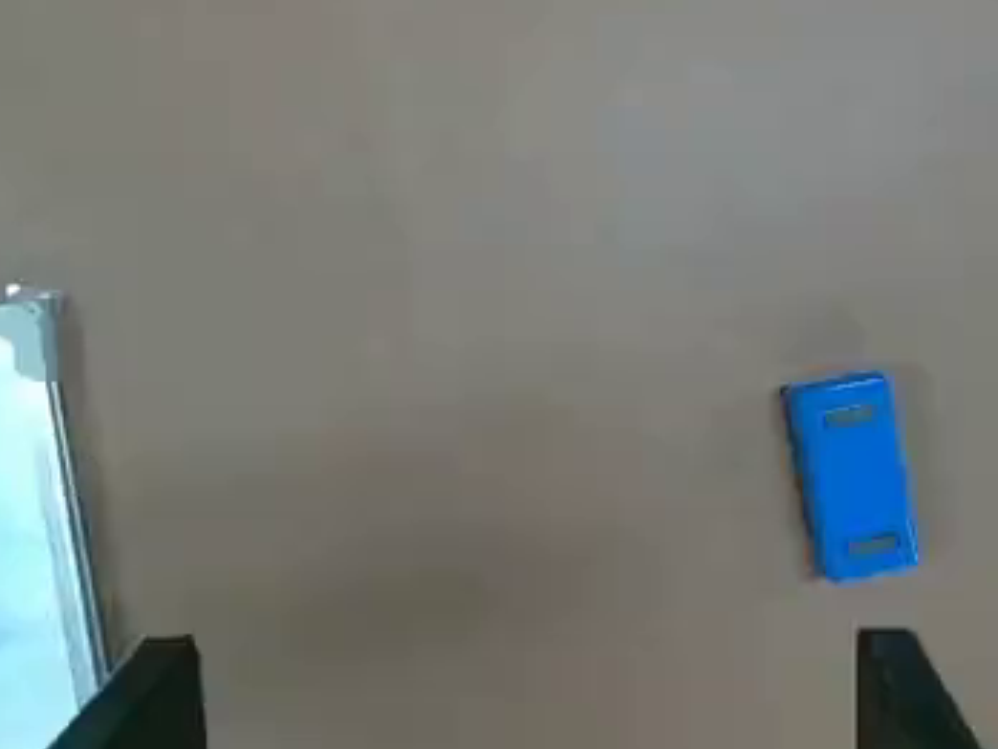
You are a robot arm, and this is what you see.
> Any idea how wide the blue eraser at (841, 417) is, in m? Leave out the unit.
0.056
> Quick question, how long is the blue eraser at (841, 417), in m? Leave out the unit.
0.112
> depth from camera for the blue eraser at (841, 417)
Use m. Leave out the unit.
0.600
